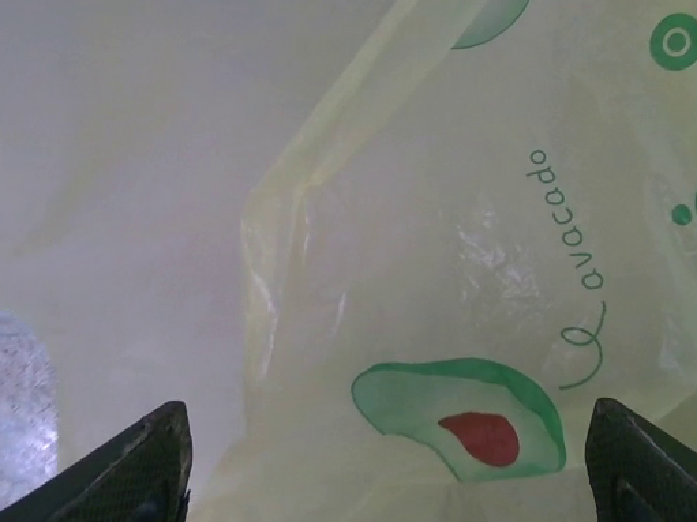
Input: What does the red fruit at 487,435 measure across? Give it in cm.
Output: 1.8 cm.
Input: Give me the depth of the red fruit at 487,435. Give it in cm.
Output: 14.3 cm.
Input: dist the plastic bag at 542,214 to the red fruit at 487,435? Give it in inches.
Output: 2.5 in.
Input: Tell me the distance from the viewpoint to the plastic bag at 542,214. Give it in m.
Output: 0.153 m.
